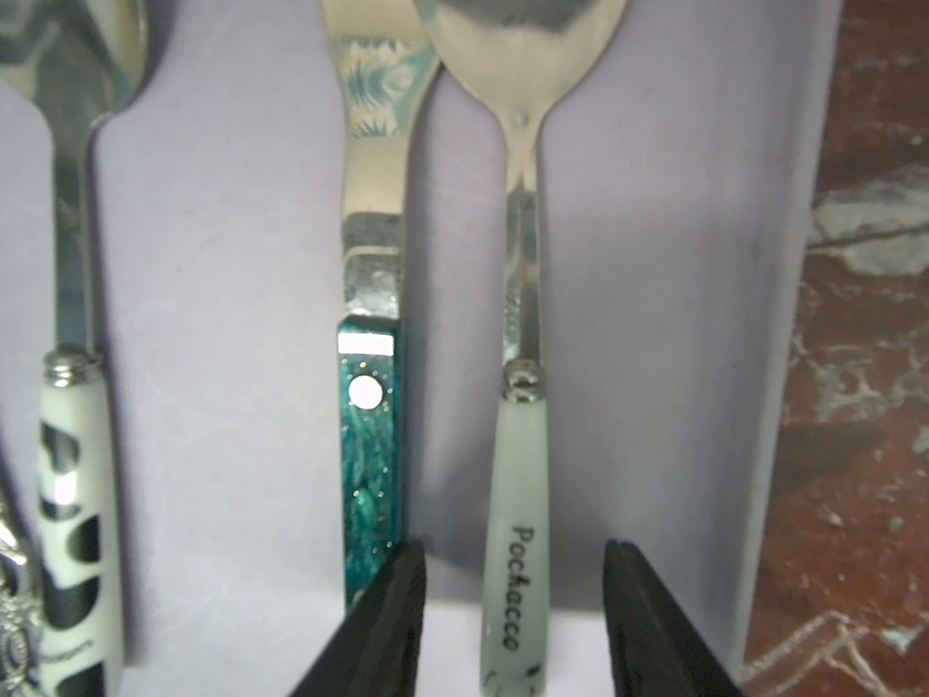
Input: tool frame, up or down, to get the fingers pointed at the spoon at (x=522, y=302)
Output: The gripper should go up.
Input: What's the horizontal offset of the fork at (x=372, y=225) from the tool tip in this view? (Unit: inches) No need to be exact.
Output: About 1 in left.
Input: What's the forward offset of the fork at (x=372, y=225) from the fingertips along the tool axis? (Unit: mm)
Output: Around 22 mm to go.
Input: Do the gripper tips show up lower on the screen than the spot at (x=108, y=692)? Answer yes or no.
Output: No.
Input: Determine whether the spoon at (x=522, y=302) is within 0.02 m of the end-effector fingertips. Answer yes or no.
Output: No
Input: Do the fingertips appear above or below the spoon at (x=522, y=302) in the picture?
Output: The fingertips appear below the spoon at (x=522, y=302) in the picture.
